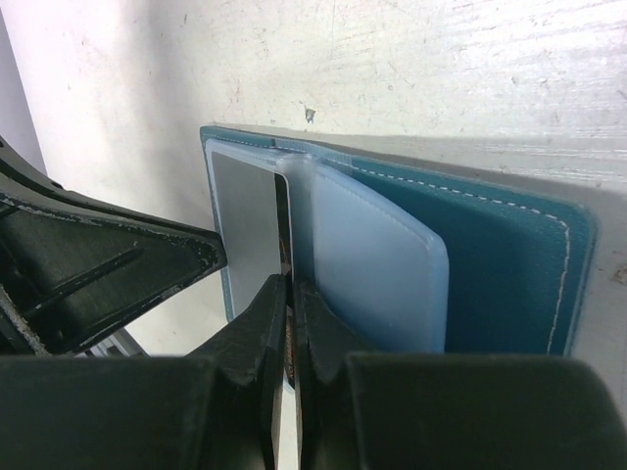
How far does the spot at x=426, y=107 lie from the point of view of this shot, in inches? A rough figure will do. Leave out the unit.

4

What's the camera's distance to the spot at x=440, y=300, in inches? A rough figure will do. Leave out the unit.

4

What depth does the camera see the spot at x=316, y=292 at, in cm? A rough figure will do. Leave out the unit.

12

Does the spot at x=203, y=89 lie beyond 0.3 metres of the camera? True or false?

False

